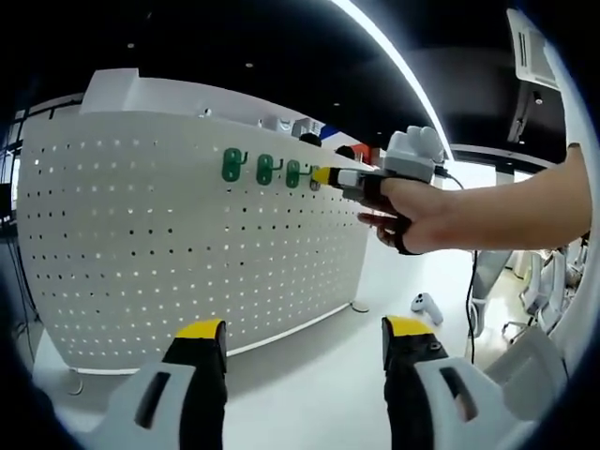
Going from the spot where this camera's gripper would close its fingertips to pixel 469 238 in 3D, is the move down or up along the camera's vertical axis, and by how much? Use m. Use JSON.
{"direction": "up", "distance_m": 0.041}

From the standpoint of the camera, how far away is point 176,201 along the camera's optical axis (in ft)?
0.655

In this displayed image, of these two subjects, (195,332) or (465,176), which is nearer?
(195,332)

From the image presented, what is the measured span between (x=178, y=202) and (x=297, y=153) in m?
0.194

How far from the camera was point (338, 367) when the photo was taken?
0.290m

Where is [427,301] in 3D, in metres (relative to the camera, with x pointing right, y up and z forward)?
(0.355, -0.205, 0.454)

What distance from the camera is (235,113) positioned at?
239.2 centimetres

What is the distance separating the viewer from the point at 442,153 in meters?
0.193

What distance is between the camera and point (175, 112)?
6.072 ft

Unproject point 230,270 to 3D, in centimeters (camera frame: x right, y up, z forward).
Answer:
(-10.4, -5.9, 26.6)

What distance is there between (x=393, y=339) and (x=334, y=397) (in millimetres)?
248

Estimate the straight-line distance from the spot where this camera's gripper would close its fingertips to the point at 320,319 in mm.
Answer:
357

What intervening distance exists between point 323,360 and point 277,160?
0.354 m

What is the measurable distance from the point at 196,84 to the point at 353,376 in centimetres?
317.1

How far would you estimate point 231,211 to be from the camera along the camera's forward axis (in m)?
0.251

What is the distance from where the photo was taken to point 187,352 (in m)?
0.067

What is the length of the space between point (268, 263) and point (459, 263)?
4.192ft

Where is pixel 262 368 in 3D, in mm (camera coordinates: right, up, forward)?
(-68, -238, 272)

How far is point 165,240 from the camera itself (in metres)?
0.198

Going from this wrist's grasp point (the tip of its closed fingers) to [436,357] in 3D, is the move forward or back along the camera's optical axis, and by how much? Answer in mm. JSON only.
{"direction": "back", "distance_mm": 67}

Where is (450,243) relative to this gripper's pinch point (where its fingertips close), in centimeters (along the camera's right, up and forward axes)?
(15.2, 3.6, 3.5)

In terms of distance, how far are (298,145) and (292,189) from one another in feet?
0.239

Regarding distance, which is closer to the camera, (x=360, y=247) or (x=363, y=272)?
(x=360, y=247)

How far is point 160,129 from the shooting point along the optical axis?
0.164 m

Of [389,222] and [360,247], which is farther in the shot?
[360,247]

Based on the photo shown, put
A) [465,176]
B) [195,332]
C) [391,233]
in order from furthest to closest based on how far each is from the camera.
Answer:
1. [465,176]
2. [391,233]
3. [195,332]

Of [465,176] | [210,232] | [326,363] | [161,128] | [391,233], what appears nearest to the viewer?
[161,128]
